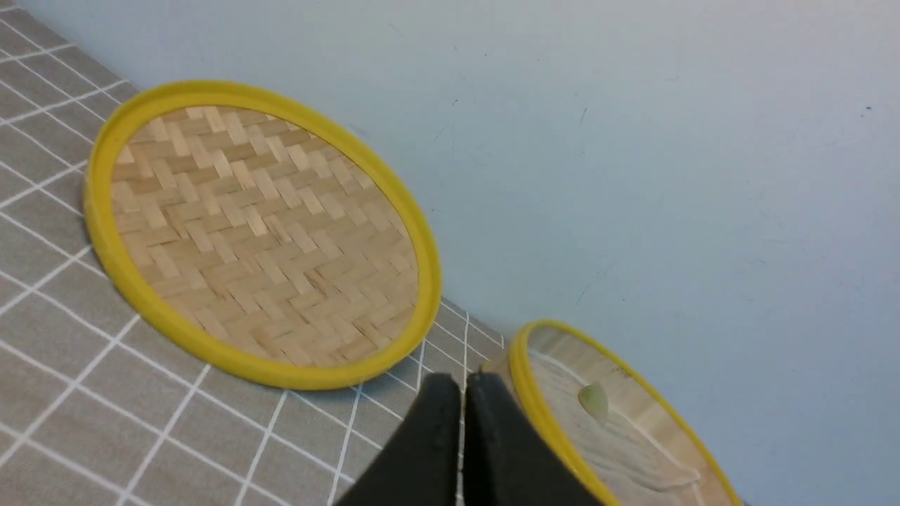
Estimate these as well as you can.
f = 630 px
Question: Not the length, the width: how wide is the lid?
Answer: 246 millimeters

